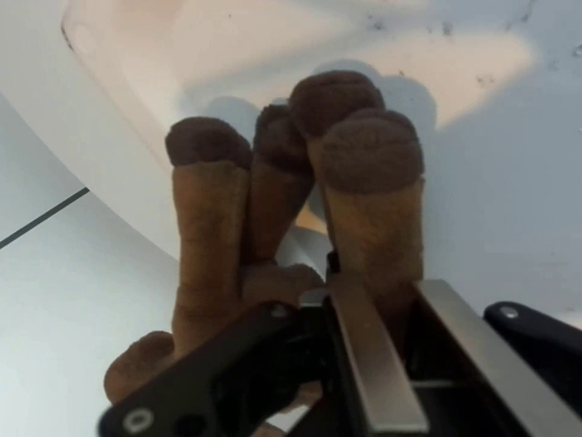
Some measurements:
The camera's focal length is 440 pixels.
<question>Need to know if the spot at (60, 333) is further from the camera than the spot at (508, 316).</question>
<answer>Yes.</answer>
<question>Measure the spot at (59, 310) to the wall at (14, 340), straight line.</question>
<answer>0.089 m.</answer>
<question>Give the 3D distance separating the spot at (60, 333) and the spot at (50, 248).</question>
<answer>0.174 m.</answer>
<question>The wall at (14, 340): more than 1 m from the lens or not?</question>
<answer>No.</answer>
